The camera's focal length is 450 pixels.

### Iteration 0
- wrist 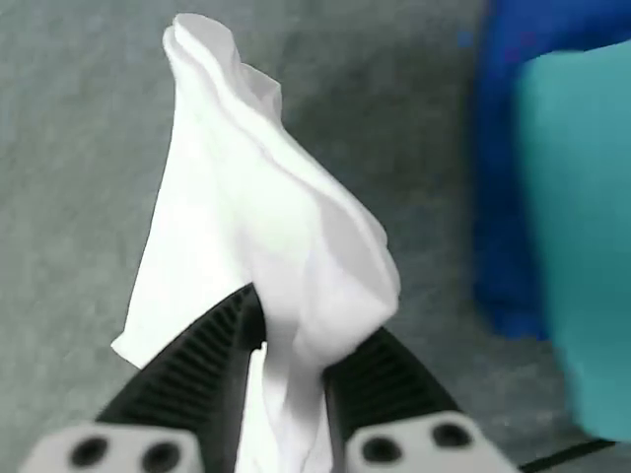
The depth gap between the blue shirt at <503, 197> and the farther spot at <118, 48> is 0.087 metres.

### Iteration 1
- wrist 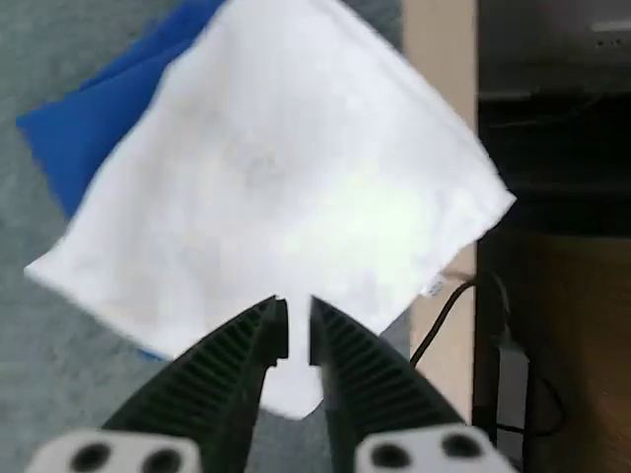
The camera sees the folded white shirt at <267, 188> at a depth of 0.251 metres.
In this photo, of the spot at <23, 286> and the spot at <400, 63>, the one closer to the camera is the spot at <400, 63>.
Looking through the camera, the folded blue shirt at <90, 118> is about 0.258 metres away.

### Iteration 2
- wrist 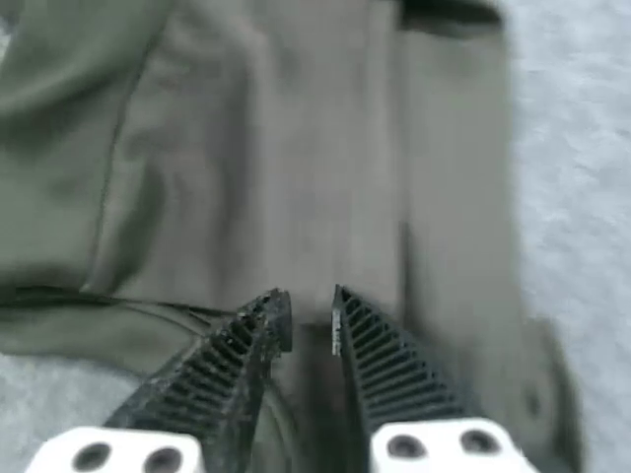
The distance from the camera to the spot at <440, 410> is 0.084 metres.
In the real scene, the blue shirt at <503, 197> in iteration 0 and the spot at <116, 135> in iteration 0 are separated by 0.217 metres, point to point.
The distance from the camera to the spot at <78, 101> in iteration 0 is 0.280 metres.
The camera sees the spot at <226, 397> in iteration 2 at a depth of 0.089 metres.
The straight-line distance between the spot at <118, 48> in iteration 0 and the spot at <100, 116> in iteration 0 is 0.043 metres.
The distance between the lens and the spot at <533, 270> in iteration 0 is 0.176 metres.
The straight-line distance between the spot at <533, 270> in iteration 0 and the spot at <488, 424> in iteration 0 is 0.069 metres.
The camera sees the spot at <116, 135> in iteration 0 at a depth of 0.269 metres.
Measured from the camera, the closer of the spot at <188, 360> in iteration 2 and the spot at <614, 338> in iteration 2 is the spot at <188, 360> in iteration 2.
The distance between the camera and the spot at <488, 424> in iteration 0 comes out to 0.190 metres.
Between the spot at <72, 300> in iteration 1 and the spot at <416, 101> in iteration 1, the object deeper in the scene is the spot at <72, 300> in iteration 1.
